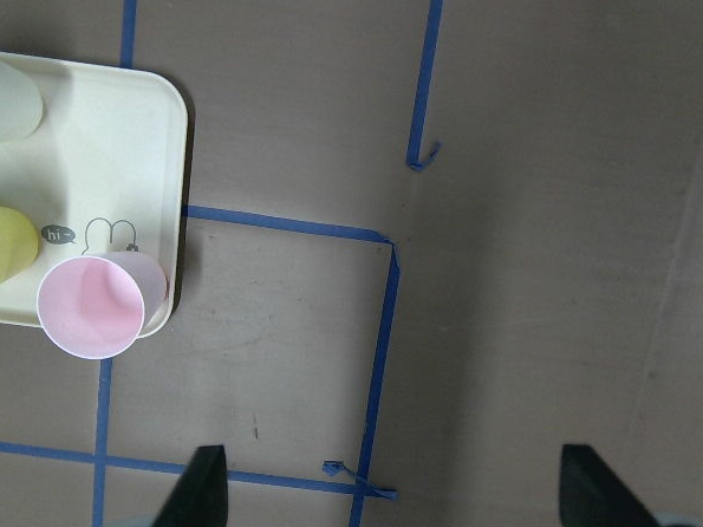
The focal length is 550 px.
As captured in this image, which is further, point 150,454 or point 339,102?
point 150,454

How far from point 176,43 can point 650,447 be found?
546 mm

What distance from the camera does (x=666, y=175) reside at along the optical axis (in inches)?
18.03

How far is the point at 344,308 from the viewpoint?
478mm

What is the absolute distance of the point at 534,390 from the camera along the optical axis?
495mm

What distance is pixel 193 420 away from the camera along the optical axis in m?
0.497

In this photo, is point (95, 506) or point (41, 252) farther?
point (95, 506)

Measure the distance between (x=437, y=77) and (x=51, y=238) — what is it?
348mm

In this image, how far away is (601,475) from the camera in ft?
0.413

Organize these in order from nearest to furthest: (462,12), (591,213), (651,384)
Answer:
(462,12) < (591,213) < (651,384)

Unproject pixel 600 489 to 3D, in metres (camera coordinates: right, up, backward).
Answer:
(0.056, -0.051, -0.122)

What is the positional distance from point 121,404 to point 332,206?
10.27 inches

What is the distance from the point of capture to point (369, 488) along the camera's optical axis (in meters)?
0.512

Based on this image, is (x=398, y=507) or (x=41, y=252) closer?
(x=41, y=252)

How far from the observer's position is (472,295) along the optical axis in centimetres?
47.7

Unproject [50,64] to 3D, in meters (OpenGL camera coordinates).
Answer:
(-0.237, 0.157, -0.430)

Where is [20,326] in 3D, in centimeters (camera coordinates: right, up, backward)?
(-28.8, -5.5, -48.0)

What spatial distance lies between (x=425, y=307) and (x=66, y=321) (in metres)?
0.286

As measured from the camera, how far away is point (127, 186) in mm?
455

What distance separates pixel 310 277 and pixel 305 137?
0.117m

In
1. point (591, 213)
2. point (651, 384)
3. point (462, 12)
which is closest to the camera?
point (462, 12)

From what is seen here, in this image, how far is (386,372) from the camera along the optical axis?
1.607 ft

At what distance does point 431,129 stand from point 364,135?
5.6 centimetres
